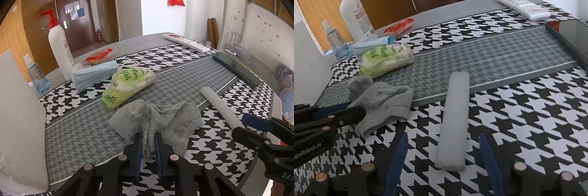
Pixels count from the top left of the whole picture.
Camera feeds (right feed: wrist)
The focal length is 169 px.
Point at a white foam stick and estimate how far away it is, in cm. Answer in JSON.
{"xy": [454, 121], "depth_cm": 14.2}
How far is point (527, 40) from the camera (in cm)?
21.7
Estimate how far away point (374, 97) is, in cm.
19.3
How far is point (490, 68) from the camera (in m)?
0.193
